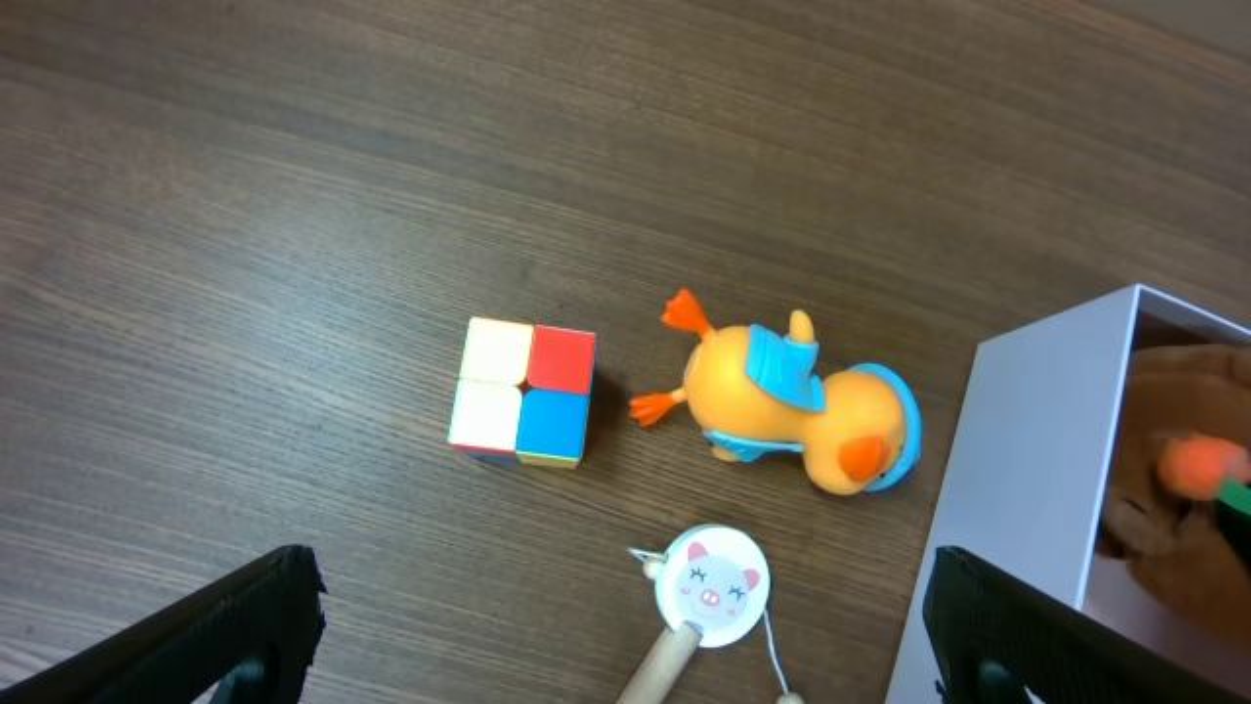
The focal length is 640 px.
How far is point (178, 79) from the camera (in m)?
0.307
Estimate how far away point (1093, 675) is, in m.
0.062
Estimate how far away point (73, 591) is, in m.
0.248
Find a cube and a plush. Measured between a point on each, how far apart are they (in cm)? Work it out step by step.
Cube: pixel (554, 409), depth ≈ 23.8 cm
Plush: pixel (1187, 550), depth ≈ 22.9 cm
Offset across the image ≈ 23.7 cm
Depth offset = 23.8 - 22.9 = 0.9 cm
Distance = √(offset across the image² + depth offset²) = √(23.7² + 0.9²) = 23.7 cm
